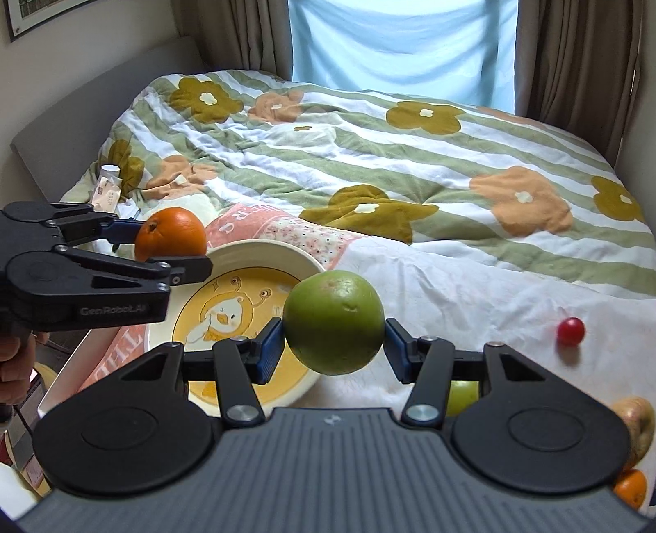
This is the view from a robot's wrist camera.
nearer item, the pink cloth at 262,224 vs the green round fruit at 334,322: The green round fruit.
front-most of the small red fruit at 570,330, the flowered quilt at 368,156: The small red fruit.
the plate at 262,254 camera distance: 13.1 inches.
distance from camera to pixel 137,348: 11.0 inches.
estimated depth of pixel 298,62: 55.4 inches.
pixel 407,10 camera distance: 40.3 inches.
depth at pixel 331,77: 55.4 inches.
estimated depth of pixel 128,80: 38.1 inches.
